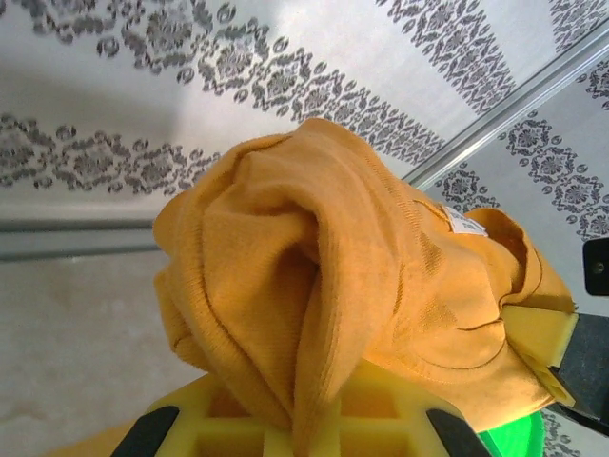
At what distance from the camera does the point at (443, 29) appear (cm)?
39.0

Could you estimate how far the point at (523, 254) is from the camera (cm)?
22.8

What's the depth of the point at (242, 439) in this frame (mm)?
59

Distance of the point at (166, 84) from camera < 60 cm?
yep

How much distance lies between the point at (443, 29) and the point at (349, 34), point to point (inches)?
5.0

